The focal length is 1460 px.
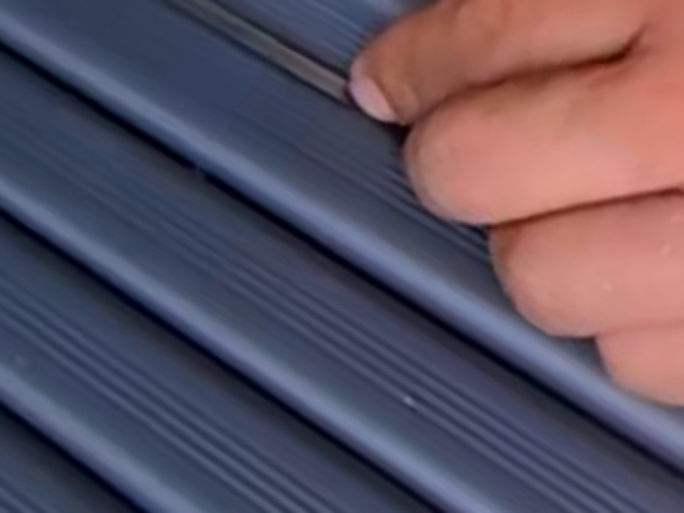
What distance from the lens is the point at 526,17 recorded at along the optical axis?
23.7cm

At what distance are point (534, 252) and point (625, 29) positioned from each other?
0.119 feet

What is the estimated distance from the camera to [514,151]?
0.734 feet

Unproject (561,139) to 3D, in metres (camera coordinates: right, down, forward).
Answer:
(0.032, -0.017, 0.220)

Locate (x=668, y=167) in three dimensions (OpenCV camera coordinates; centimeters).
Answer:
(4.6, -1.3, 21.8)

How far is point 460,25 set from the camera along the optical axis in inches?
9.65

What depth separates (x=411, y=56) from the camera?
0.843ft

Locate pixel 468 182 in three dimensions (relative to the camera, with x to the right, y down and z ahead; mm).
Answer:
(19, -11, 228)

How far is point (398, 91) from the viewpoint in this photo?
0.265 meters

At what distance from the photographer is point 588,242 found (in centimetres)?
22.5

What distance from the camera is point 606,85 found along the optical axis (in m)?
0.220

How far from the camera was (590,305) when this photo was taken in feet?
0.751

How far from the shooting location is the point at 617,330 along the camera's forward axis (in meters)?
0.230
